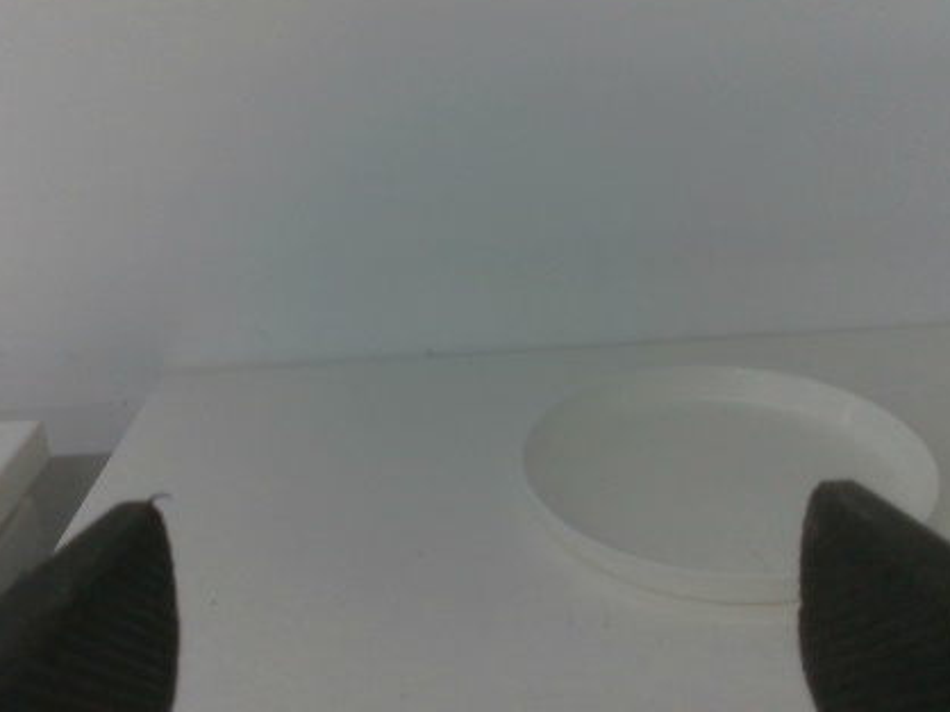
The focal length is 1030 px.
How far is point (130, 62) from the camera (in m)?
0.588
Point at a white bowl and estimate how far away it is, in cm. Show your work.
Location: (726, 478)
Edge pixels: (524, 472), (937, 498)
Apparent size = sqrt((937 - 524)**2 + (498 - 472)**2) = 414 px
Physical size ~ 18.0 cm
Depth = focal length * physical size / apparent size = 1030 * 18.0 / 414 = 44.8 cm
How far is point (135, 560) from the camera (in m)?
0.105
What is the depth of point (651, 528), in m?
0.451
